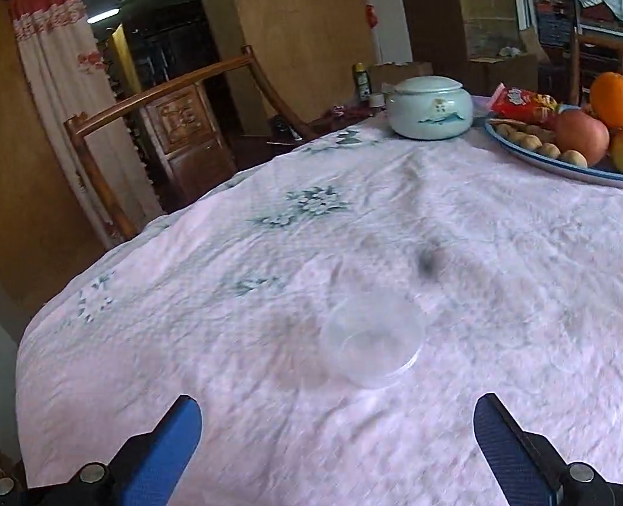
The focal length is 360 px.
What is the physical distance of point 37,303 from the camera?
1.341m

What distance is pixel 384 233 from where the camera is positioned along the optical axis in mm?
318

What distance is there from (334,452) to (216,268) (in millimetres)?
220

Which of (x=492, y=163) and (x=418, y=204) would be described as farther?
(x=492, y=163)

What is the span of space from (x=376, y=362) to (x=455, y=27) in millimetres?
2377

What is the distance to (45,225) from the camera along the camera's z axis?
52.07 inches

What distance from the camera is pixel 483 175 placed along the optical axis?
0.379 m

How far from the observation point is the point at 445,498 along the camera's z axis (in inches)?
5.14

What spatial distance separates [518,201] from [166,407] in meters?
0.362

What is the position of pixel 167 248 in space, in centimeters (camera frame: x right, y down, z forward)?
(-16.3, -0.8, 38.6)

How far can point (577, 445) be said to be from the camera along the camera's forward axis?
127 millimetres

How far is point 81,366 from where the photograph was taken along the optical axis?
26.2cm

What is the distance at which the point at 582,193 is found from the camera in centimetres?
30.9

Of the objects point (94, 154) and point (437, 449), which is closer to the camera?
point (437, 449)

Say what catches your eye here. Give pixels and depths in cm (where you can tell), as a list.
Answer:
- clear plastic cup (373, 338)
- fruit plate (583, 160): 33.0 cm
- pink tablecloth (542, 312): 20.2 cm
- snack packet (521, 105): 44.9 cm
- lidded ceramic pot (431, 108): 47.1 cm

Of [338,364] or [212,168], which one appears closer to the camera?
[338,364]

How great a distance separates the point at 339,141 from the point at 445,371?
42.4 cm

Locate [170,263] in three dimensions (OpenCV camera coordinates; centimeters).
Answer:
(-15.4, 0.8, 37.2)
